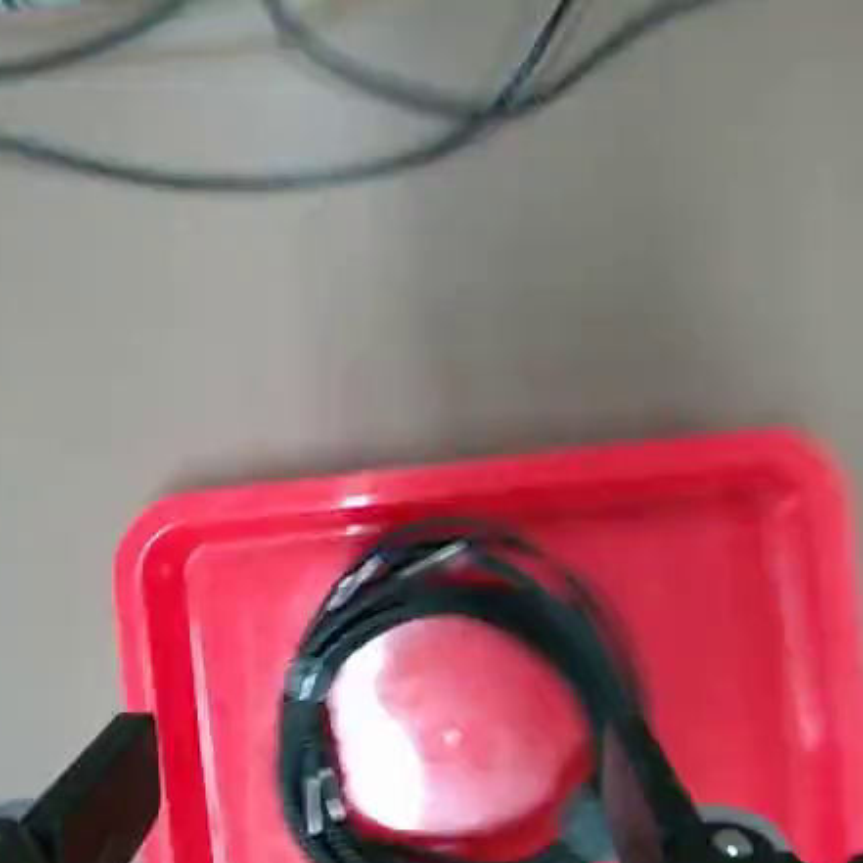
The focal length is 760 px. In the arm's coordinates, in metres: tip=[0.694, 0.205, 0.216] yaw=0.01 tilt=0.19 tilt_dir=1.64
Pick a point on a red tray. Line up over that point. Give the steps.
Red tray: at (709, 539)
Going straight down, the gripper lands at: (421, 616)
Offset right in the picture ~ 0.138 m
Offset up in the picture ~ 0.035 m
Picture right, in the arm's axes = (cos(yaw), sin(yaw)) = (cos(0.01), sin(0.01)) = (1.000, 0.010)
Picture up, in the arm's axes = (-sin(yaw), cos(yaw)) = (-0.010, 1.000)
Move = offset right * picture right + offset up * picture up = 0.138 * (1.000, 0.010) + 0.035 * (-0.010, 1.000) = (0.138, 0.036) m
Target = tip + move = (0.694, 0.205) + (0.138, 0.036) = (0.832, 0.241) m
Length of the move = sqrt(0.138**2 + 0.036**2) = 0.143 m
Lined up before the move (within 0.02 m)? 0.143 >= 0.02, so no
